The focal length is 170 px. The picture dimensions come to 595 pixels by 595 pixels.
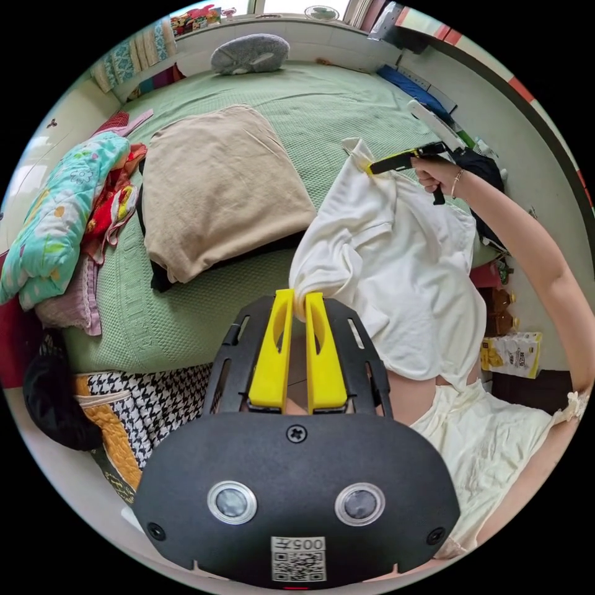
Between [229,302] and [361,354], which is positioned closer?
[361,354]

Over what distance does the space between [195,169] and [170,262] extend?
132 millimetres

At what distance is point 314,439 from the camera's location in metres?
0.045

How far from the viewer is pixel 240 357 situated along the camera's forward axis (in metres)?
0.075

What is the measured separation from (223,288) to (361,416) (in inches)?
9.95

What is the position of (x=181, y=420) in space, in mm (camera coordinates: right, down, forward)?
(-294, 293, 302)

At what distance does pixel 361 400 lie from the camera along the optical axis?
0.062 metres

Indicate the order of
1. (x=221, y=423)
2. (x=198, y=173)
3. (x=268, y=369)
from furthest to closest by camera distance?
(x=198, y=173), (x=268, y=369), (x=221, y=423)

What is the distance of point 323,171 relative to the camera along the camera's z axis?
0.290m

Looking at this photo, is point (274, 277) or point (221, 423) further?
point (274, 277)

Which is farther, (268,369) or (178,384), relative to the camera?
(178,384)

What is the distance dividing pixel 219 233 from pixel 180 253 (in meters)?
0.052

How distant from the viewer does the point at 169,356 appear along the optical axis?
0.785ft

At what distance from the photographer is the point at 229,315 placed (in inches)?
10.02

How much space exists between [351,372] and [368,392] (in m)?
0.012

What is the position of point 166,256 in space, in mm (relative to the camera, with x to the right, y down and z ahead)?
(-140, -46, 144)

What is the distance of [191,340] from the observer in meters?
0.247

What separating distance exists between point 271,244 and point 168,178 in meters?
0.177

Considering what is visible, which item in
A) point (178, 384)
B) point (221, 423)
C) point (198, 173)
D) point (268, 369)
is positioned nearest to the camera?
point (221, 423)

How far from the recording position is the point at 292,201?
22.6 cm

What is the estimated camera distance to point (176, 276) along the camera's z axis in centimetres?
16.0

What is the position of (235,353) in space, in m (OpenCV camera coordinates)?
(-0.031, 0.025, 0.077)

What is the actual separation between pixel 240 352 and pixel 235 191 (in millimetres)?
212
